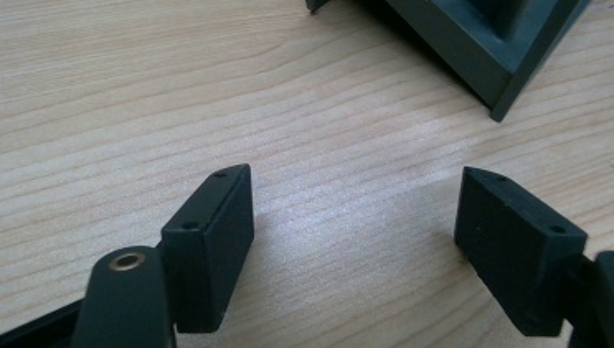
[request] If I drew a straight line from the spot at 325,254 to the spot at 566,263, how long would it be? I need it in centimeters. Digits only.
[reply] 6.2
[request] What's the length of the vector from the spot at 471,180 to the spot at 230,208? I need it in centimeters. Digits only.
[reply] 5.7
[request] the depth at the spot at 566,263? I need it in centimeters. Digits only.
[reply] 6.2
